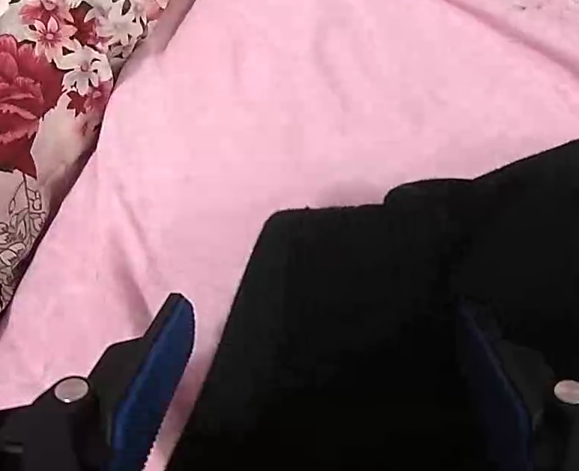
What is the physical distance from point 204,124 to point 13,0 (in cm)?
10.8

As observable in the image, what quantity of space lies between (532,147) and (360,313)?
0.321ft

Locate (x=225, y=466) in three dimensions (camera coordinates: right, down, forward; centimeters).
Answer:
(-1.7, 6.1, 11.0)

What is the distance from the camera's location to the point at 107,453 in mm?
69

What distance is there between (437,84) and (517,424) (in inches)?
5.87

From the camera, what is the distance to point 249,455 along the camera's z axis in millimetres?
111

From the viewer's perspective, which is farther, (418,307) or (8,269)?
(8,269)

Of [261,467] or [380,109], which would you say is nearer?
[261,467]

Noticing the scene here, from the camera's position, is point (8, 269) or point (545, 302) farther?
point (8, 269)

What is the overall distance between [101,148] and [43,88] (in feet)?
0.13

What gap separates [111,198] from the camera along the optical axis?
191mm

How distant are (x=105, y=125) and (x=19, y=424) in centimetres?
16.7

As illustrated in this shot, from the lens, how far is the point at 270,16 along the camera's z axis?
22.4 cm

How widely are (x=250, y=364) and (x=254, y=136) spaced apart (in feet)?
0.34

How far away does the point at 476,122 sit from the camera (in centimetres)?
16.9

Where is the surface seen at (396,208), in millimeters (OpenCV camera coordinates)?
(32, -8, 134)

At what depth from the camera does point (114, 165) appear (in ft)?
0.65

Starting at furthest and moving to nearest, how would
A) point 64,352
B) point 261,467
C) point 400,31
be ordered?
point 400,31
point 64,352
point 261,467

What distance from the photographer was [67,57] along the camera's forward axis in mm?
182

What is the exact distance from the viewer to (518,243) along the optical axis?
0.388 feet

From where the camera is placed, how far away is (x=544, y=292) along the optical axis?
11.1 cm

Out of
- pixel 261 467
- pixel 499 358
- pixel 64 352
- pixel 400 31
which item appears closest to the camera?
pixel 499 358

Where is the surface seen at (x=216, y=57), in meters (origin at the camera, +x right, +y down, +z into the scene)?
(-0.038, -0.089, 0.219)
